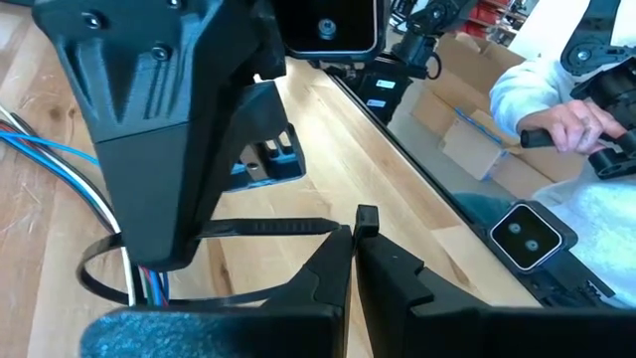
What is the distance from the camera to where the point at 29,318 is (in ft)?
0.460

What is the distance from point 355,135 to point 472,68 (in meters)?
2.387

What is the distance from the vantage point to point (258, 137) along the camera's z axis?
14.2 centimetres

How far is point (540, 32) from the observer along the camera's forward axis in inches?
102.21

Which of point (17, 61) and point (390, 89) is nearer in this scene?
point (17, 61)

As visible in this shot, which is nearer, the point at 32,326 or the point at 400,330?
the point at 400,330

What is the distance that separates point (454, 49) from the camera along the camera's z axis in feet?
8.050

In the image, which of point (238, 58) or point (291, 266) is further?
point (291, 266)

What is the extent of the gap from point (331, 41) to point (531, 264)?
23.9cm

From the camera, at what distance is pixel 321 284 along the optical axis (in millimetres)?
63

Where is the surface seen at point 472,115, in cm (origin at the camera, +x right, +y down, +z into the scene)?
(112.2, -49.1, 236.3)

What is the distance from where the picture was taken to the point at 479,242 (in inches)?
11.63

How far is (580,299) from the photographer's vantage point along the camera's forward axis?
24.3 cm

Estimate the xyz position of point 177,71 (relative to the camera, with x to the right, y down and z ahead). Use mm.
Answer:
(-41, -32, 92)

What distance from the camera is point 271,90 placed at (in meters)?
0.132

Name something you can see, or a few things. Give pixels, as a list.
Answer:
- cables [139,283]
- black ziptie [269,228]

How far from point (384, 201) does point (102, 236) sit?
21.6cm

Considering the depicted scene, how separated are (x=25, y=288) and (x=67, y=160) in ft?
0.313
